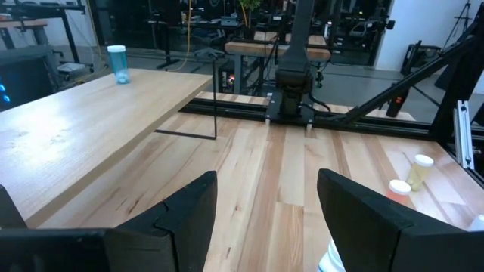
Q: Horizontal and vertical move so the jaws point at the white bottle at (x=331, y=259)?
A: 7.1 cm right and 12.9 cm down
Q: My hand camera: how far up or down to the small pale-blue-capped bottle at (x=116, y=50) from my aim?
A: 5.6 cm up
Q: Advance the TCP 76 cm along its approach direction: would it remain short of the small pale-blue-capped bottle at (x=116, y=50)?
A: No
Q: How much farther forward along the gripper's pointing direction is the white bottle at (x=331, y=259) than the fingertips?
A: Roughly 7.9 cm
